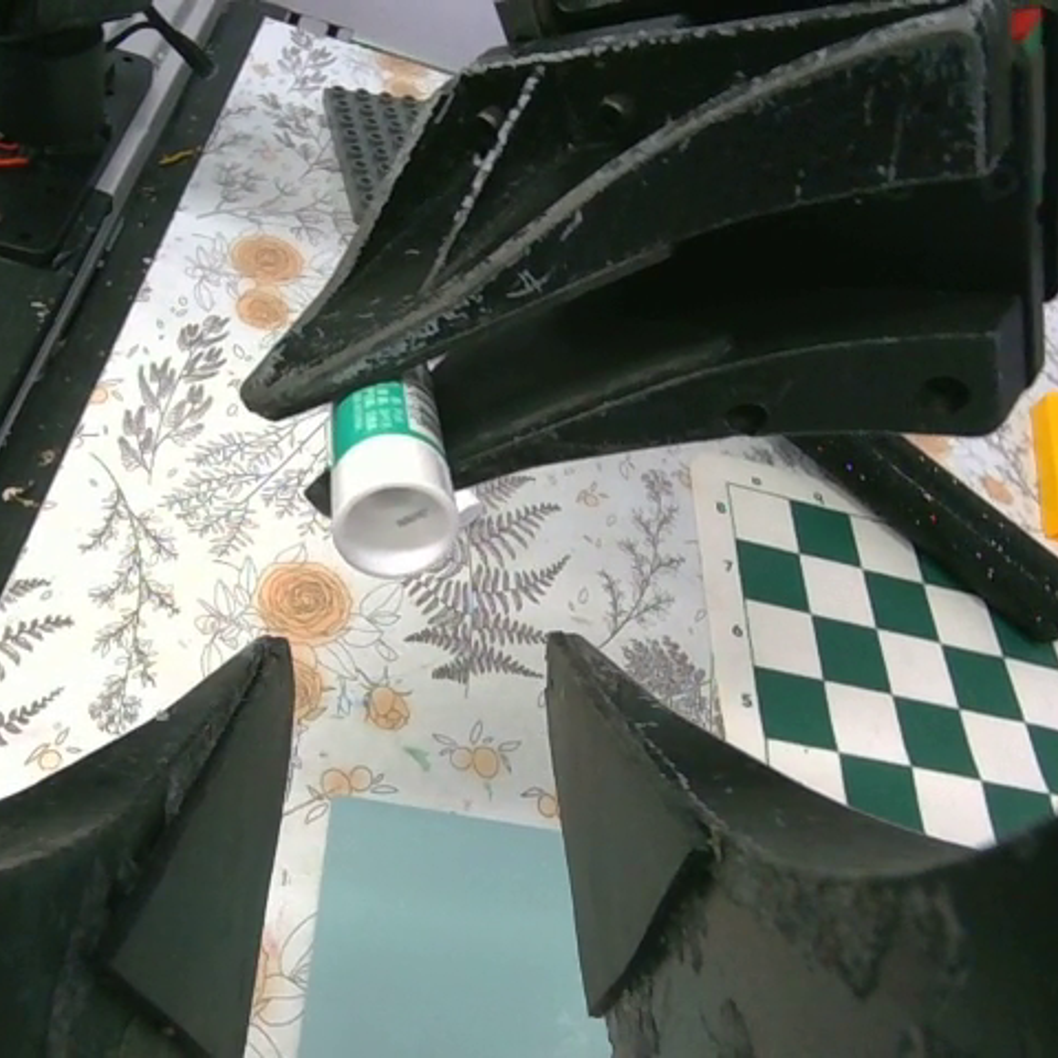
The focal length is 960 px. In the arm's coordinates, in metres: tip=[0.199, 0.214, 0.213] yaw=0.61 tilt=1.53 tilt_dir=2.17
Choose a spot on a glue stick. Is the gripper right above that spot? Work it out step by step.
Glue stick: at (395, 501)
Where the gripper would land: (254, 971)
Offset right in the picture ~ -0.008 m (measured in the arm's xy plane; from this camera angle, the point appears right of the landing spot)
Offset up in the picture ~ 0.015 m
Picture right, in the arm's axes = (cos(yaw), sin(yaw)) = (cos(0.61), sin(0.61)) = (0.820, 0.573)
Picture up, in the arm's axes = (-sin(yaw), cos(yaw)) = (-0.573, 0.820)
Move = offset right * picture right + offset up * picture up = -0.008 * (0.820, 0.573) + 0.015 * (-0.573, 0.820) = (-0.015, 0.008) m
Goal = tip + move = (0.199, 0.214) + (-0.015, 0.008) = (0.184, 0.222) m
Distance to move = sqrt((-0.015)**2 + 0.008**2) = 0.017 m
Lined up (within 0.02 m)? 0.017 < 0.02, so yes
